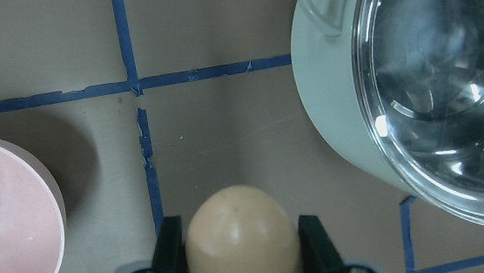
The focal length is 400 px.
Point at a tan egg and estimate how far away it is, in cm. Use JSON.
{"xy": [243, 245], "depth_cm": 13.5}
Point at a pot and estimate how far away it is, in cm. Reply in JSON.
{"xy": [388, 37], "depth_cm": 32.8}
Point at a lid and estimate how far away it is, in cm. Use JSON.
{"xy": [419, 34], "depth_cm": 33.1}
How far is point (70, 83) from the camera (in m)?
0.350
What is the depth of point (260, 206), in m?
0.146
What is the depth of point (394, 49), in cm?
33.1
